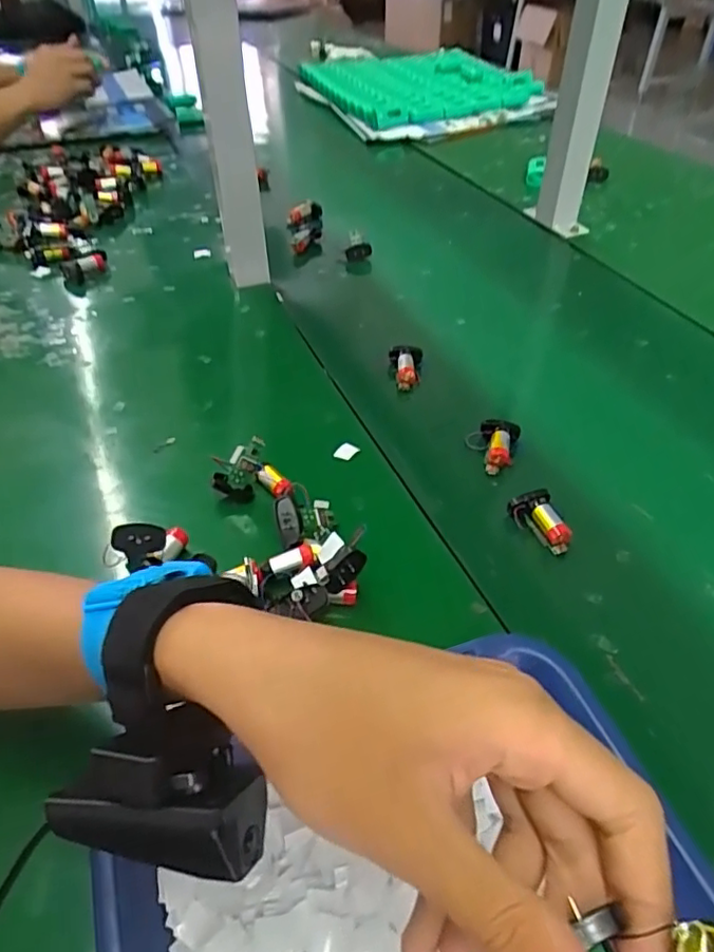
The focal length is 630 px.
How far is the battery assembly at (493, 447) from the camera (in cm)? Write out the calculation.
Opposite edges: (473, 450), (514, 423)
Real size ≈ 4.1 cm
Size in the image = sqrt((514 - 473)^2 + (450 - 423)^2) = 49 px
Depth = focal length * real size / size in the image = 630 * 4.1 / 49 = 52.7 cm
